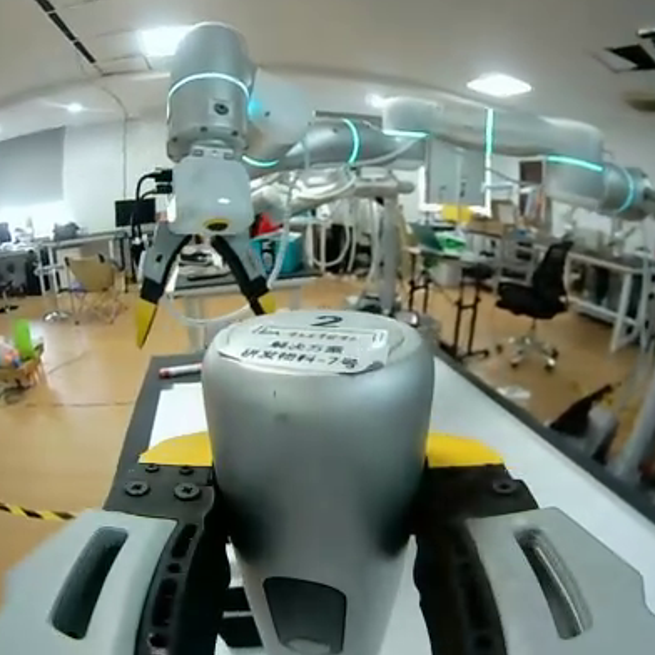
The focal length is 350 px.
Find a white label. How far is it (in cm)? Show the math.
Location: (324, 348)
Edges: (233, 344), (388, 344)
Size in pixels = 388 − 233 = 155 px
Real size ≈ 3.4 cm
Depth = focal length × real size / size in pixels = 350 × 3.4 / 155 = 7.7 cm
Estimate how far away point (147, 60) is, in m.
2.730
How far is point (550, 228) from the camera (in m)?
4.180
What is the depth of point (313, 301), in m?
3.556
